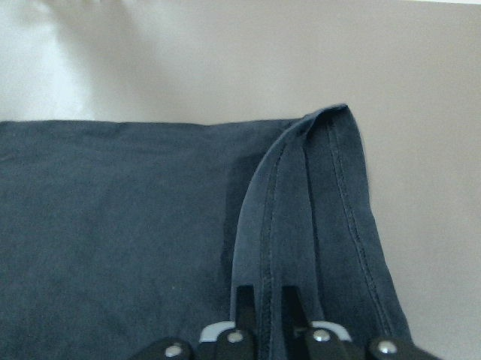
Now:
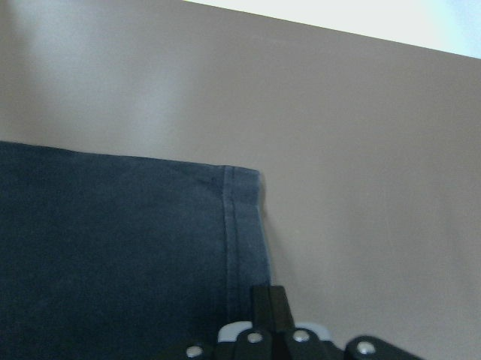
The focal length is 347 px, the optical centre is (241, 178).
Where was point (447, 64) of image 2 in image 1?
out of view
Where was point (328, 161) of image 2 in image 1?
[427, 115]
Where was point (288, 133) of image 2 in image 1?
[385, 96]
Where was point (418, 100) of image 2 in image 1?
out of view
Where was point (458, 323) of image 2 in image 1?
out of view
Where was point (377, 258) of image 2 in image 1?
out of view
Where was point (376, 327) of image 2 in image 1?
out of view
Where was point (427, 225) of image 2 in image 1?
out of view
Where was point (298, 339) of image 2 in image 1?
on the gripper
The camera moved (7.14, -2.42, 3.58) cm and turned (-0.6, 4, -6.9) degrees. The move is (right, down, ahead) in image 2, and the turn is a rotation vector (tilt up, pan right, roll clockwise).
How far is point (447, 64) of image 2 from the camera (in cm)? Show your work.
In image 1: out of view, so can't triangulate
Depth by eye ≈ 33.3 cm
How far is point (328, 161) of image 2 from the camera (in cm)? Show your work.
In image 1: (427, 115)
Lens distortion: small
Without the rotation = (427, 115) rotated by (0.6, -4, 6.9) degrees = (403, 134)
Disparity in x = 403 − 328 = 75 px
Pixels from centre = 403 − 241 = 162 px
Depth = (focal length × move right − pixels from centre × move ahead) ÷ disparity = (347 × 7.14 − 162 × 3.58) ÷ 75 = (2477.58 − 579.96) ÷ 75 = 1897.62 ÷ 75 = 25.3 cm
